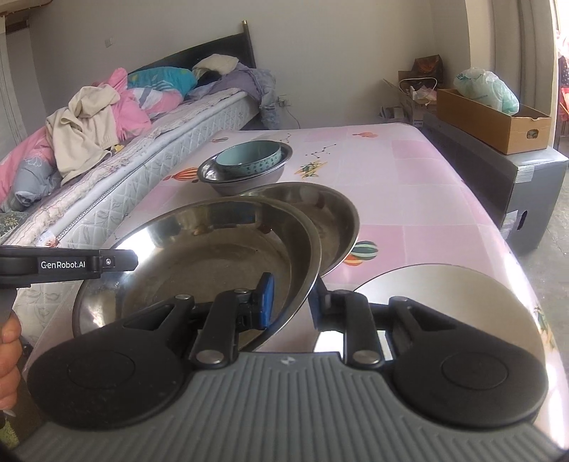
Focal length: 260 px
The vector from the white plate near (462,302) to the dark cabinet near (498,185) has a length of 670 millimeters.
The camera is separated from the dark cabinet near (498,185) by 615 millimeters.
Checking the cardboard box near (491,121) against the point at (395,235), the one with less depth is the point at (395,235).
